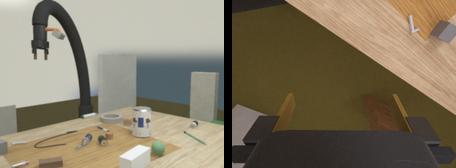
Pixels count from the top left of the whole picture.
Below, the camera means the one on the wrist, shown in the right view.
Operator: How far must the arm move sideways so the gripper is aligned with the hex key at (412,24) (cm)?
Robot: 18 to the right
Operator: What forward advance puts the fingertips level with the block at (444,31) (cm)? Number only.
Robot: 27
Operator: Along the gripper's pointing direction, would the hex key at (412,24) lie beyond a 20 centimetres advance?
Robot: Yes.
Operator: Horizontal alignment with the block at (444,31) requires moving which way, left or right?
Robot: right
